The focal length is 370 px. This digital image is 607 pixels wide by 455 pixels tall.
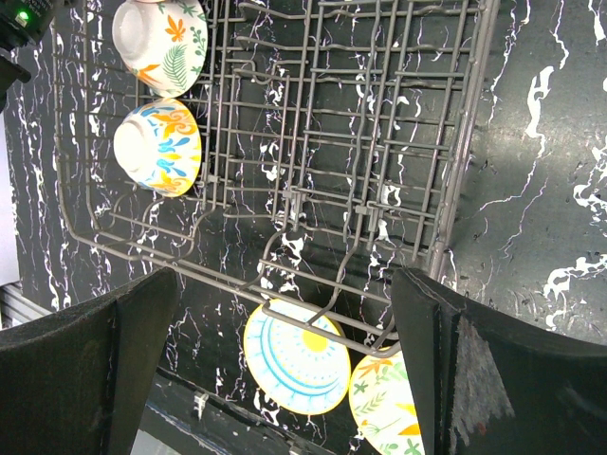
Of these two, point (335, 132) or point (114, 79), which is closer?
point (335, 132)

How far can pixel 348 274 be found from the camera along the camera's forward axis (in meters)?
0.388

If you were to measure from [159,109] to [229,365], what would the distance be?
0.330 meters

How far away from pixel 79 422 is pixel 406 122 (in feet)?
1.059

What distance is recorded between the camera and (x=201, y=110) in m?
0.441

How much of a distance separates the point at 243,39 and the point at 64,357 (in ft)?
1.212

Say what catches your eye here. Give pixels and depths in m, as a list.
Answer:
- rack (379, 114): 0.345 m

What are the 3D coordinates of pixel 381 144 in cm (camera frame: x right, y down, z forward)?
(7.3, -8.1, 34.9)

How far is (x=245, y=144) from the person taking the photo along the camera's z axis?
421 mm

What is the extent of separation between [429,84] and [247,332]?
297 millimetres

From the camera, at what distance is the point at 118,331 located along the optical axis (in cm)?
9.8

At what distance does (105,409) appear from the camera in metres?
0.093

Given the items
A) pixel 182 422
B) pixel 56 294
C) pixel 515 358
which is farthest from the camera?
pixel 56 294

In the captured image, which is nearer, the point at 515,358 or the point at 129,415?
the point at 515,358

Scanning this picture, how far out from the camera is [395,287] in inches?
5.79

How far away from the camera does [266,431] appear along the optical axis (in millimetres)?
488

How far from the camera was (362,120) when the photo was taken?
35.1cm

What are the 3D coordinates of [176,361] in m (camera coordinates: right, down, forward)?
(-0.186, 0.191, 0.543)
